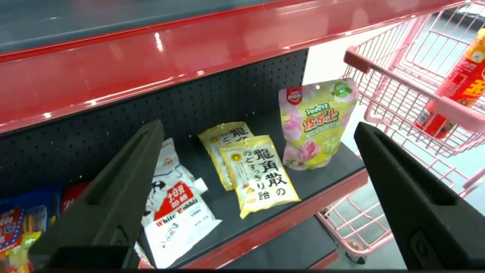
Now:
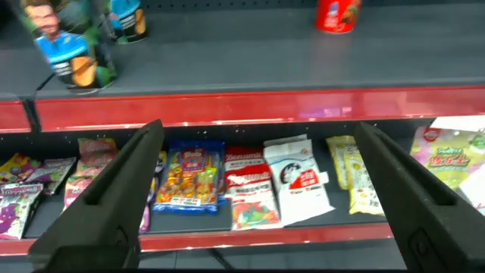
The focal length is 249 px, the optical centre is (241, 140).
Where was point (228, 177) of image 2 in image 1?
hidden
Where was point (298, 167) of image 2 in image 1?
[161, 185]
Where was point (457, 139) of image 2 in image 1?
[320, 94]
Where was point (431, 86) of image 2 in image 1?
[212, 14]
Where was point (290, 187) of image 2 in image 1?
[156, 217]
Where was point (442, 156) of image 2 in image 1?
[313, 117]
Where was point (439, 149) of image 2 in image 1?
[307, 111]
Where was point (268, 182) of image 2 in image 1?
hidden
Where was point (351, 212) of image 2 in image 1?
[242, 216]
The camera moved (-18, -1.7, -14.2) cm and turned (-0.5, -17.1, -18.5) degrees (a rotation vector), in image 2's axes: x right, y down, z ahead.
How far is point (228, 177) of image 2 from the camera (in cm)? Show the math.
Match in image 1: hidden, so can't triangulate
Depth by eye ≈ 65.8 cm
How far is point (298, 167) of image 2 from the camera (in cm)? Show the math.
Match in image 1: (161, 185)
Lens distortion: small
Without the rotation = (161, 185) rotated by (0.5, 17.1, 18.5) degrees = (228, 166)
Parallax in x = 228 - 298 = -70 px
Pixels from centre = 228 - 241 = -13 px
Depth = (focal length × move right - pixels from centre × move ahead) / parallax = (249 × (-18) - (-13) × (-14.2)) / (-70) = (-4482 - 184.6) / (-70) = -4666.6 / (-70) = 66.7 cm
